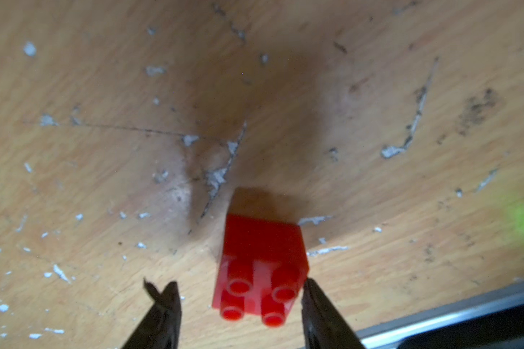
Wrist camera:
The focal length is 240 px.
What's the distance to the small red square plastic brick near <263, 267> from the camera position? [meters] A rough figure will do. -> Its depth is about 0.08 m.
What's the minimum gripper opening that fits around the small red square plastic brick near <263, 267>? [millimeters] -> Probably around 29 mm.
